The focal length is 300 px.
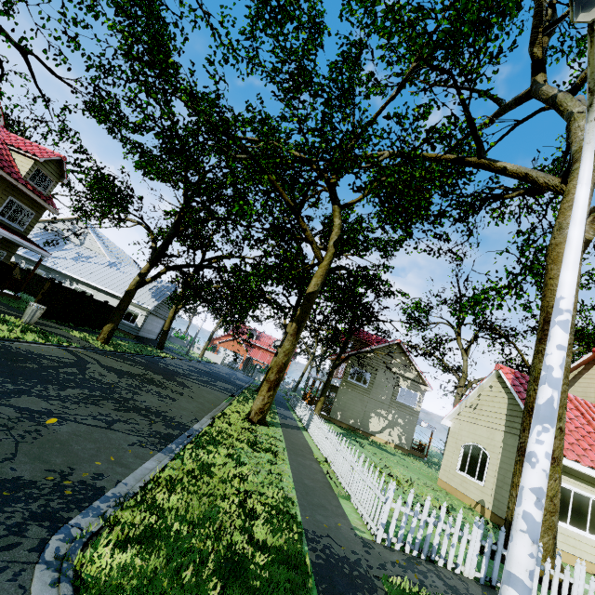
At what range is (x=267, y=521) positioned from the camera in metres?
5.05

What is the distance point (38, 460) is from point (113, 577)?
2345 millimetres

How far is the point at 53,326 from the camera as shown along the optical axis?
15500 millimetres

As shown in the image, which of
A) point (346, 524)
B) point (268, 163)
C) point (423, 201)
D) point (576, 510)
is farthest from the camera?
point (268, 163)

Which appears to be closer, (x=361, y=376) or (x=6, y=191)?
(x=6, y=191)

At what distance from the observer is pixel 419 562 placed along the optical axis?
5.76 metres

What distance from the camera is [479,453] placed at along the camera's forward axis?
1417 cm

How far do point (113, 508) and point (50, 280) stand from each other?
676 inches

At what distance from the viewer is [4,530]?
2.88m

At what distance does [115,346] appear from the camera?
18.3m

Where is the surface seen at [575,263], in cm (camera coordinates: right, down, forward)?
(433, -53, 464)

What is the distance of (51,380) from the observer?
7633mm

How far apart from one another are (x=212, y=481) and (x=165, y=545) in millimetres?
2231

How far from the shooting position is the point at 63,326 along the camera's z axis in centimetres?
1703

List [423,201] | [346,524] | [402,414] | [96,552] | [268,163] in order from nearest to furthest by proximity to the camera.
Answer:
[96,552] → [346,524] → [423,201] → [268,163] → [402,414]

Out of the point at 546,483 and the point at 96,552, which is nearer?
the point at 96,552

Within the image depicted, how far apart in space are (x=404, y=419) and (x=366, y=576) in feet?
85.2

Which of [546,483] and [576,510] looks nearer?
[546,483]

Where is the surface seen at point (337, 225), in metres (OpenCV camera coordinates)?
(2.06, -3.77, 15.55)

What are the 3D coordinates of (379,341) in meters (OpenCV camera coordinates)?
(7.64, 4.10, 27.61)

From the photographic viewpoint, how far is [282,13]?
11.3 m

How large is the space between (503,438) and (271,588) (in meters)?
13.8

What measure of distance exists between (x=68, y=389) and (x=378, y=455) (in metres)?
17.0
